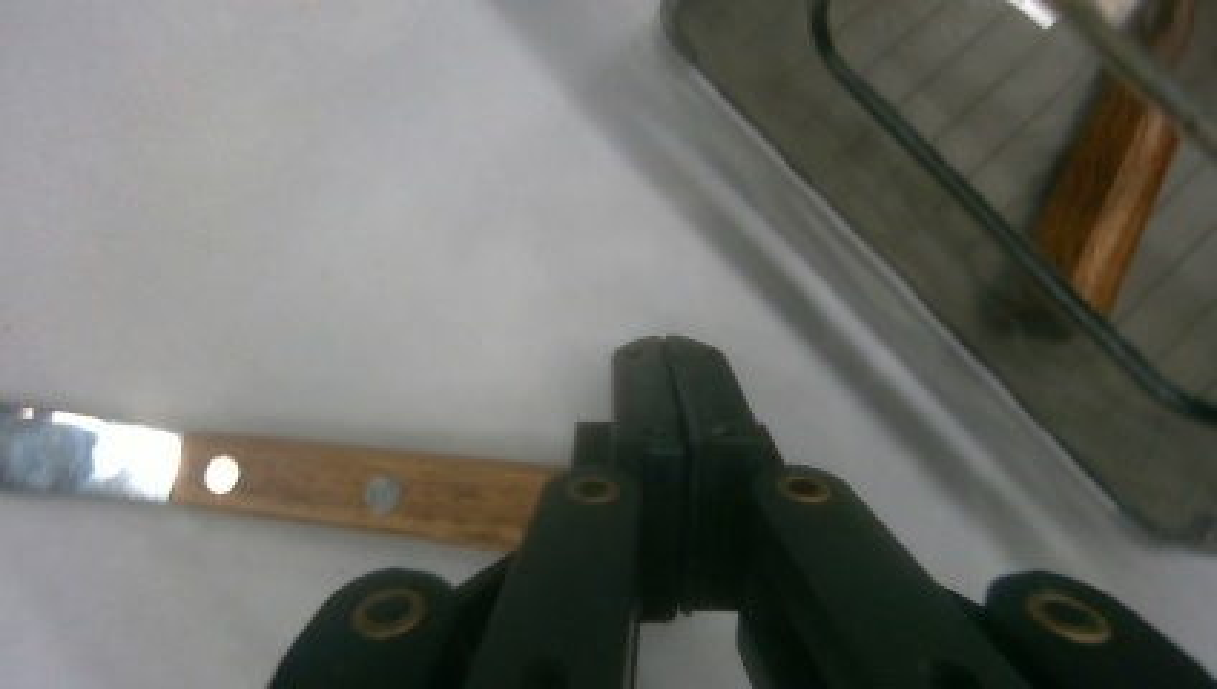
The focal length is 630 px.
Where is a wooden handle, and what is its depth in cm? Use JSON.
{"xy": [360, 492], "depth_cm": 10.4}
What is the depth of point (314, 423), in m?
0.12
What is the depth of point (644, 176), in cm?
12.9
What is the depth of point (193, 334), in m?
0.12
